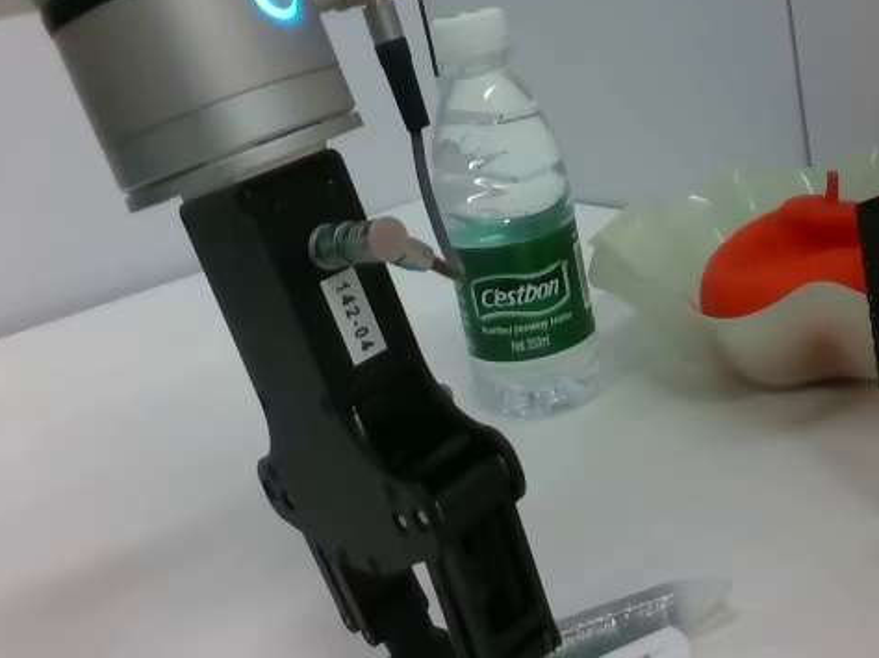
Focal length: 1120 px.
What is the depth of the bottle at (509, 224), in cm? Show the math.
True span ≈ 17.8 cm
Opposite edges: (466, 13), (549, 414)
Span in pixels = √((549 - 466)² + (414 - 13)²) = 409 px
Distance from the camera = focal length · true span / span in pixels = 1120 · 17.8 / 409 = 48.7 cm
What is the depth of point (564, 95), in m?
0.836
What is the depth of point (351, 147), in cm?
94.1
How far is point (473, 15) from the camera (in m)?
0.469
